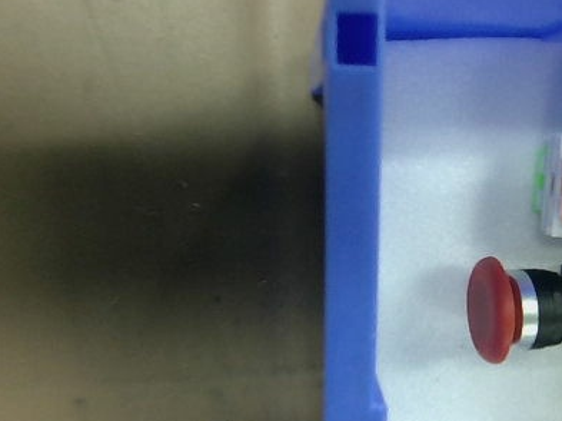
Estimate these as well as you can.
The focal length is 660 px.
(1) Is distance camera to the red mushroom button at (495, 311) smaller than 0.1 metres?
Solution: nope
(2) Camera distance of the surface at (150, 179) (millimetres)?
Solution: around 277 millimetres
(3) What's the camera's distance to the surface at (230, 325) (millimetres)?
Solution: around 284 millimetres
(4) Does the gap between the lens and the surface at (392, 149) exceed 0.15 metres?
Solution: yep
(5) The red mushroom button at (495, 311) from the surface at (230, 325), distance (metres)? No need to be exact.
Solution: around 0.11 metres
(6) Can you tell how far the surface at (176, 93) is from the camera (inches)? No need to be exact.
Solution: around 11 inches
